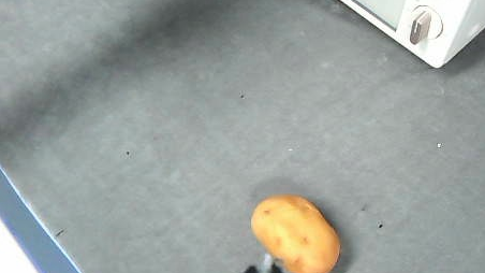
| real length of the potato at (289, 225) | 0.09 meters. |
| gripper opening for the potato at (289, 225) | 0.06 meters. |
